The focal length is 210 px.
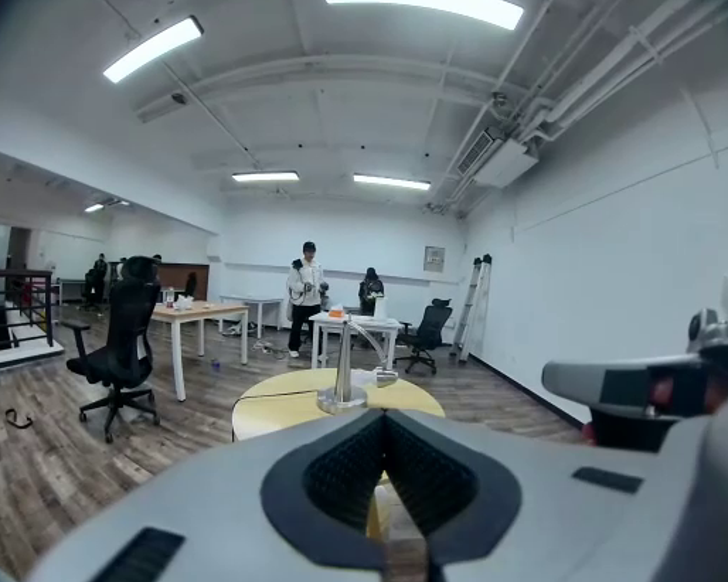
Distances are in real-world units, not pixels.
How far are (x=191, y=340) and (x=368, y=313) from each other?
10.363ft

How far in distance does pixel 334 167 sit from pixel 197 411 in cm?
422.1

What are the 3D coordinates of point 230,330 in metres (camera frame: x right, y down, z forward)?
(-2.744, 0.781, 3.996)

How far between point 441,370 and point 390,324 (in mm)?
1517

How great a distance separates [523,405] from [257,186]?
20.359ft

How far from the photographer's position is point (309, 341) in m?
4.056

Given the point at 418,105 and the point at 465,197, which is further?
the point at 465,197

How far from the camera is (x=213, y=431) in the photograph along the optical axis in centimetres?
119.2

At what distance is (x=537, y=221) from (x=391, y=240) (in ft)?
9.552

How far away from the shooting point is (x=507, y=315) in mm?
2750

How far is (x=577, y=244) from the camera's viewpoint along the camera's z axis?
1.613 m

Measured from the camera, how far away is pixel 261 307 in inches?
155.19

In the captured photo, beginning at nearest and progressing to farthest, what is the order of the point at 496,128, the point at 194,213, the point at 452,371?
the point at 496,128 < the point at 452,371 < the point at 194,213

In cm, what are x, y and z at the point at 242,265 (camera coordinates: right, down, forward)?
(-292.9, -63.3, 486.5)

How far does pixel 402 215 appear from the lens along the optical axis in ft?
15.189

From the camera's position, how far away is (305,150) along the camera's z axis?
3.431 m

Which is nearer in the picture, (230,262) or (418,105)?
(418,105)

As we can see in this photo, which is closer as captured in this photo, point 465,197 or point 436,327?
point 436,327

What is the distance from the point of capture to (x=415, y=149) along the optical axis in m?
3.092

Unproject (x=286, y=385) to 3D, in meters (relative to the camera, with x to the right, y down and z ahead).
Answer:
(-0.274, 0.328, 0.692)

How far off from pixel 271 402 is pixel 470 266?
173.48 inches

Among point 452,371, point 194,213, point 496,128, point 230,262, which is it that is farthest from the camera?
point 230,262

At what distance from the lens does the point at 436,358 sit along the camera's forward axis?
354.8cm
